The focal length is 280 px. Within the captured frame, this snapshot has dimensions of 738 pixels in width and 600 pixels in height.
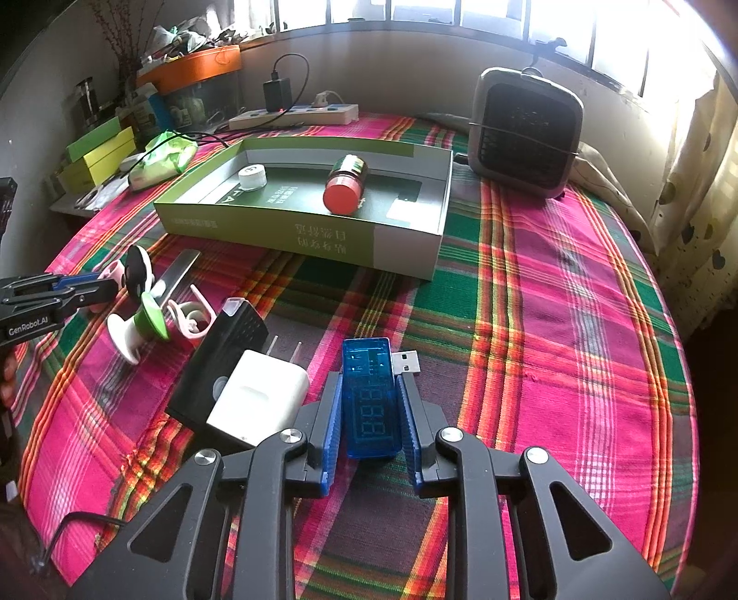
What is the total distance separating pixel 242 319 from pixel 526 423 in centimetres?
14.4

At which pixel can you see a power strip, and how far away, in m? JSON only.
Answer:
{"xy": [295, 116], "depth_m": 0.404}

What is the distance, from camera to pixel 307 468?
6.9 centimetres

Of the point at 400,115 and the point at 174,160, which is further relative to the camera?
the point at 400,115

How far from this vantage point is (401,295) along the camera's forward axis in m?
0.163

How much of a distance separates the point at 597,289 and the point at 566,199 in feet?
0.548

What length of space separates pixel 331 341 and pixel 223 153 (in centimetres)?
25.6

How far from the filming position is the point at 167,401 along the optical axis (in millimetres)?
118

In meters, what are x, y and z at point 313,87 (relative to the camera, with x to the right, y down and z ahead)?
(-0.122, -0.508, 0.492)

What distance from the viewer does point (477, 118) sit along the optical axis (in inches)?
8.83

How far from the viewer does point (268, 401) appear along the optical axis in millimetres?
103

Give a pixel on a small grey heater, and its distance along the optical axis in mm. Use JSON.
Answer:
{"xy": [526, 134], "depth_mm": 206}

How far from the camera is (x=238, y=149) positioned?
0.269 meters

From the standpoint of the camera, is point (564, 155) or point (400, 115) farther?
point (400, 115)

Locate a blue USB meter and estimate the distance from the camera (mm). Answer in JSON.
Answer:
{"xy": [369, 395], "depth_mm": 113}

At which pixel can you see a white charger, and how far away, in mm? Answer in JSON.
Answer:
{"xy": [258, 397], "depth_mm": 104}

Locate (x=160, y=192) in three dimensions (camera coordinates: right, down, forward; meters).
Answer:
(-0.277, -0.157, 0.281)

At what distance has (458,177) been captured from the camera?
267 mm

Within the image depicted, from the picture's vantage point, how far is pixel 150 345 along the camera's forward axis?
0.139 meters

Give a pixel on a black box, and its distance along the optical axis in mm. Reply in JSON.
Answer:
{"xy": [222, 356], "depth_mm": 110}

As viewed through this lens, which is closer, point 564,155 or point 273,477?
point 273,477

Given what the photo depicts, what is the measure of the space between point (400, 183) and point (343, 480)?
241 mm
